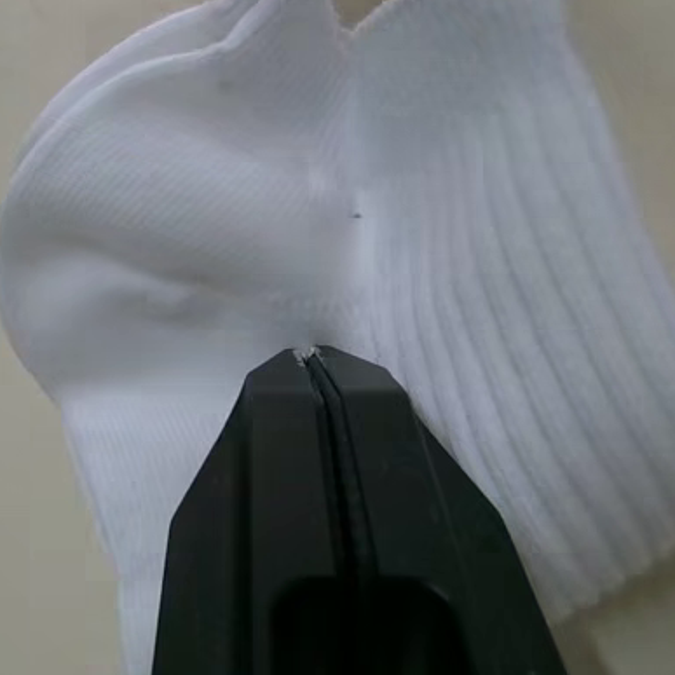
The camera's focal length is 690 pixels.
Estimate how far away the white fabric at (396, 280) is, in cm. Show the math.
Physical size ≈ 8.6 cm
Opposite edges: (59, 401), (632, 197)
Size in pixels = √((632 − 59)² + (401 − 197)²) = 608 px
Distance = focal length × physical size / size in pixels = 690 × 8.6 / 608 = 9.8 cm
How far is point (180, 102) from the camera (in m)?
0.107
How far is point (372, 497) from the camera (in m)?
0.062
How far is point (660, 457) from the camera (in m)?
0.072
